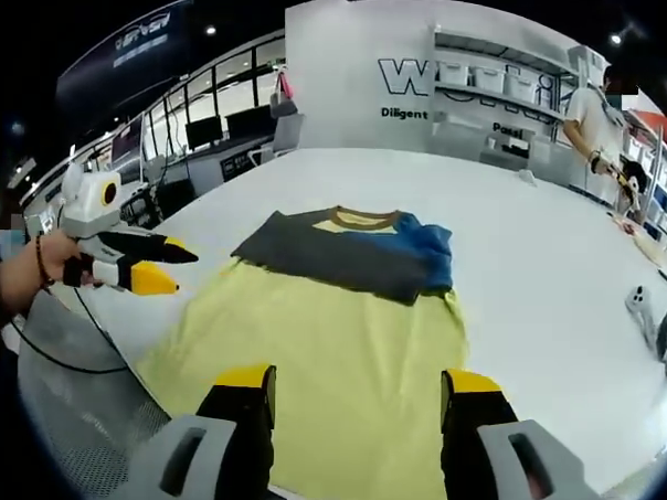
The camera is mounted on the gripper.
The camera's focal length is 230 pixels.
Prompt: The point at (340, 410) to the point at (300, 190), how far (m)? Tell me briefly.
Response: roughly 0.541 meters

Prompt: I'd like to know how much farther the point at (321, 155) is than the point at (293, 429) from where the camera is. Report lengths in m. Tell me briefly.
Response: Around 0.868 meters deeper.

Prompt: Which is nearer in depth, the point at (300, 190) or the point at (298, 296)? Answer in a sentence.
Response: The point at (298, 296) is nearer.

Prompt: depth from camera for the point at (262, 94)
Report lengths in m. Tell me briefly.
Response: Depth: 3.104 meters.

